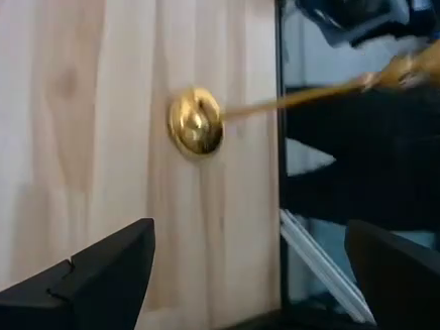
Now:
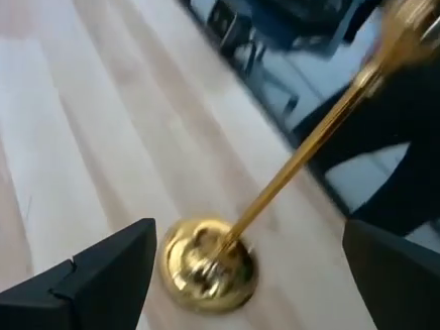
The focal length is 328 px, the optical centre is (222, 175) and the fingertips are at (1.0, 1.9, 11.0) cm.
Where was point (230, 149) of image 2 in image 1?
[244, 61]
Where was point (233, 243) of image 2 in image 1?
[218, 121]
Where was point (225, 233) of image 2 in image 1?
[215, 112]
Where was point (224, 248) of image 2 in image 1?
[214, 119]
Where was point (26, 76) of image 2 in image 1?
out of view
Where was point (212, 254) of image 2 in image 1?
[204, 119]
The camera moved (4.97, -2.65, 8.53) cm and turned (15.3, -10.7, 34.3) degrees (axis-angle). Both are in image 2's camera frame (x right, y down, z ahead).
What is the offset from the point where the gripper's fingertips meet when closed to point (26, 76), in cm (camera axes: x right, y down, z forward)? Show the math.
Match in image 1: out of view, so can't triangulate
Depth by eye ≈ 22.7 cm
Right of the camera ≈ -13.7 cm
Down from the camera ≈ -7.0 cm
From the fingertips = (right, down, depth) - fingertips = (-13.7, -7.0, 22.7) - (1.0, 1.9, 11.0) = (-14.7, -8.9, 11.7) cm
Between the fingers? no
